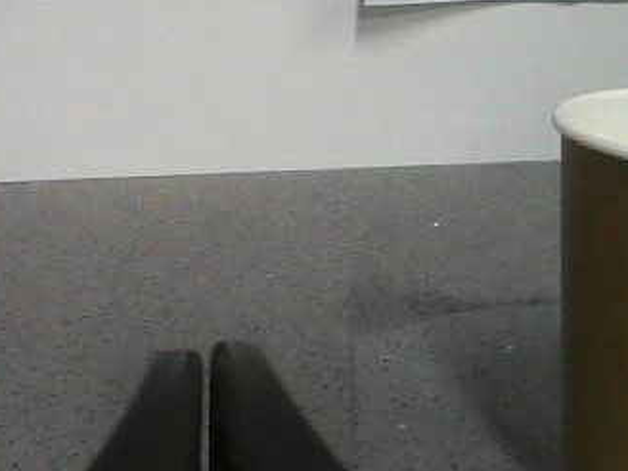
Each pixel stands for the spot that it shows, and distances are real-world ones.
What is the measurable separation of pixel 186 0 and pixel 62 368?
1.027ft

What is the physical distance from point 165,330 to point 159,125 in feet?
0.830

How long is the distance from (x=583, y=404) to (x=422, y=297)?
0.568ft

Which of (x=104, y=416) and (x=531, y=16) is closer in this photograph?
(x=104, y=416)

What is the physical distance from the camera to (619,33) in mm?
671

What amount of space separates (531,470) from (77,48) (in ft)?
1.343

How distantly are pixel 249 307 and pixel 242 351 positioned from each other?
0.338m

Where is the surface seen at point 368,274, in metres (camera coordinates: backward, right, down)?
(-0.494, 0.028, 0.020)

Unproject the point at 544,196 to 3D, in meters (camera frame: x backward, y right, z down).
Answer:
(-0.621, 0.144, -0.026)

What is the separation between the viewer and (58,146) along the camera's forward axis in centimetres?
63.4

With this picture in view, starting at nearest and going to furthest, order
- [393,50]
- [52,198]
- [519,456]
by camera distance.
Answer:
[519,456]
[52,198]
[393,50]

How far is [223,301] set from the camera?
1.489 ft

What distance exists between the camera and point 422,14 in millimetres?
643

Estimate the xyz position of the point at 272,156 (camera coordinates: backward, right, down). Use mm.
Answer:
(-662, -28, -56)

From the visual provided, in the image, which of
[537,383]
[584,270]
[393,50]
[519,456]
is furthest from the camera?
[393,50]

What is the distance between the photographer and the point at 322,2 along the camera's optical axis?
0.630 metres

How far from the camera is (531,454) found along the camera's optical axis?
1.147 ft

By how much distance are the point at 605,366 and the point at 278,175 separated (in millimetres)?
379

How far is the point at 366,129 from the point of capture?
66.6 centimetres

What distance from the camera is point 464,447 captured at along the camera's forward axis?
35.1cm

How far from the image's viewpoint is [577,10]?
25.97 inches

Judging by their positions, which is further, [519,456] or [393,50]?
[393,50]

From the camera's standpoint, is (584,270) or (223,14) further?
(223,14)
